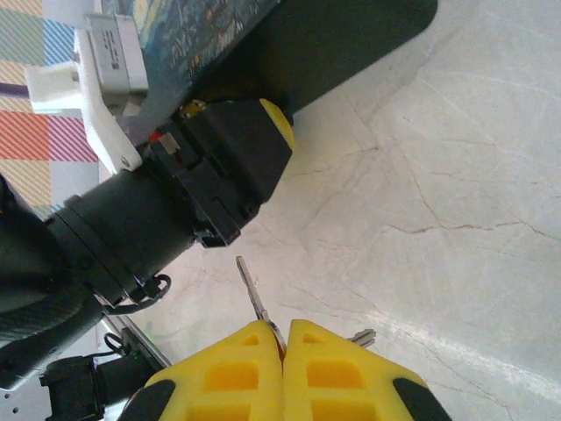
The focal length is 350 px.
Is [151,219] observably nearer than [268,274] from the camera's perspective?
Yes

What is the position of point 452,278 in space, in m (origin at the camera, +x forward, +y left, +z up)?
(0.173, -0.089, -0.034)

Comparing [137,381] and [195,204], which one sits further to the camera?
[137,381]

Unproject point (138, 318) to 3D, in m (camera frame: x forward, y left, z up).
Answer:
(0.547, 0.221, -0.171)

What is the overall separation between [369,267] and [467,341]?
0.209 ft

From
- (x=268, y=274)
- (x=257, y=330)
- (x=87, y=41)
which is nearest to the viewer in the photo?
(x=257, y=330)

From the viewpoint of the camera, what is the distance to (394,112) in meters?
0.192

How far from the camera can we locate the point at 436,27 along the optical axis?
0.171 metres

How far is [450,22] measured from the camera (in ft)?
0.544

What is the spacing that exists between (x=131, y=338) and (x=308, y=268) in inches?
16.66

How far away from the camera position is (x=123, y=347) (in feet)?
1.850

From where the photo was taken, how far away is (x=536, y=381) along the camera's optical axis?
149 millimetres

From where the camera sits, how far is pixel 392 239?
0.648 feet

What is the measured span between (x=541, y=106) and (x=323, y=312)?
17.1cm

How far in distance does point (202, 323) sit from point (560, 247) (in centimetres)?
33.1

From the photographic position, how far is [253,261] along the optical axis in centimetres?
30.1

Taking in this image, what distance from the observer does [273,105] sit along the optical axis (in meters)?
0.202

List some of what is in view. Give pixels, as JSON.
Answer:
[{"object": "key", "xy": [252, 294]}]
